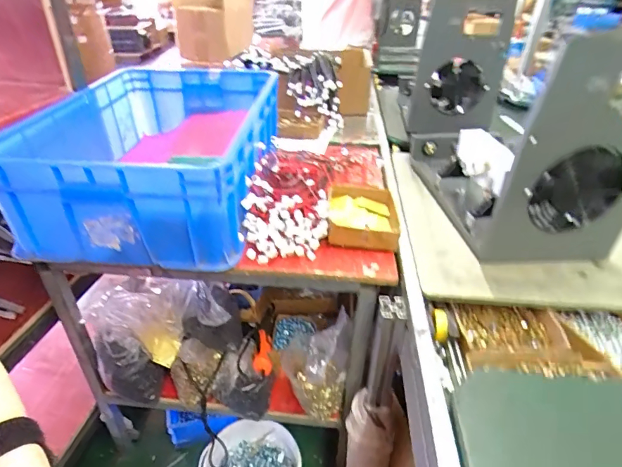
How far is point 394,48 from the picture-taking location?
2.346 meters

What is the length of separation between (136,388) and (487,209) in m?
0.860

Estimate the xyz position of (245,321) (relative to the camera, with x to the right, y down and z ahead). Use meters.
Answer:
(-0.171, 0.231, 1.060)

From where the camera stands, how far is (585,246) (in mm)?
731

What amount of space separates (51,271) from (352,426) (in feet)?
2.213

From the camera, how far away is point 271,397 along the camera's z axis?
0.990 meters

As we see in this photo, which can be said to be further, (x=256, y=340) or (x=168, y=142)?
(x=168, y=142)

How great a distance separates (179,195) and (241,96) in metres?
0.554

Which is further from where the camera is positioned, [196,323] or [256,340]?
[256,340]

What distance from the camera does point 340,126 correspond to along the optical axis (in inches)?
49.59

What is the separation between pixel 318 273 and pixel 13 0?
0.847 m

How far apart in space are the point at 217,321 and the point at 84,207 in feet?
1.151

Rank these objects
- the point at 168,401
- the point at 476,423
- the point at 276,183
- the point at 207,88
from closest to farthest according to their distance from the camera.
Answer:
1. the point at 476,423
2. the point at 276,183
3. the point at 168,401
4. the point at 207,88

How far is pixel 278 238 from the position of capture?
2.476 ft

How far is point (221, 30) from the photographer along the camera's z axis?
1.326 meters

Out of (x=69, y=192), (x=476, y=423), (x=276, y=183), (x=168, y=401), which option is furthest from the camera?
(x=168, y=401)

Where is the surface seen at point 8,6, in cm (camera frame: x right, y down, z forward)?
(-63.2, -47.2, 85.7)

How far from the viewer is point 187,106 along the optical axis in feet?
3.740

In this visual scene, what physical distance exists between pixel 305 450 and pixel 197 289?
0.647 meters

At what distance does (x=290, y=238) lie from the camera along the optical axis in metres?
0.745

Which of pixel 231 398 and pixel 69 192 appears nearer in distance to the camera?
pixel 69 192

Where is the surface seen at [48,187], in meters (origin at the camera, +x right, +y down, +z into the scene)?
(-0.407, -0.071, 0.629)

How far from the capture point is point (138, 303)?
862mm
